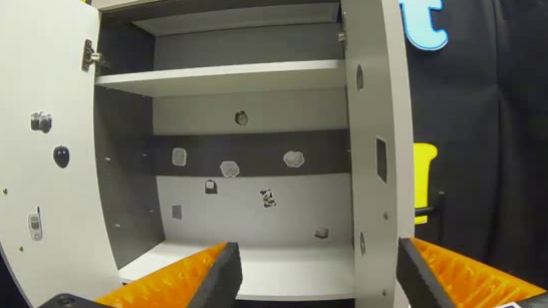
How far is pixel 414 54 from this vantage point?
37.82 inches

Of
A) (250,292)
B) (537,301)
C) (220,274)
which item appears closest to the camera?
(537,301)

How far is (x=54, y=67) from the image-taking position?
418 millimetres

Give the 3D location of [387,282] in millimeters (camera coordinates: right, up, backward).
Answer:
(103, -147, -280)

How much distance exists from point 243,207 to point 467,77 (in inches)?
35.51

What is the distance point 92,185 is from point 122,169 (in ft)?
0.449

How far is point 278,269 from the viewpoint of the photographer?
67.3cm

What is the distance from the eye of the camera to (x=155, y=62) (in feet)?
2.641

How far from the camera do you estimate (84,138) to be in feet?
1.697

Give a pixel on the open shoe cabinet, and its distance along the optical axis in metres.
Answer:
[240, 152], 0.830 metres

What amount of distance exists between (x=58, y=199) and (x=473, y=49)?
130.5 centimetres

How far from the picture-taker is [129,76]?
537 mm

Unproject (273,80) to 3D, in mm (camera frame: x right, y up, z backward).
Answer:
(-2, 160, -609)

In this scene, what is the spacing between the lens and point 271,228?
0.845m

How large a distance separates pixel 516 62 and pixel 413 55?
40.6 centimetres

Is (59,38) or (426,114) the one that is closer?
(59,38)

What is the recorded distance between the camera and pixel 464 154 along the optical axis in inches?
39.43

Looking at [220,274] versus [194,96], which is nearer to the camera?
[220,274]
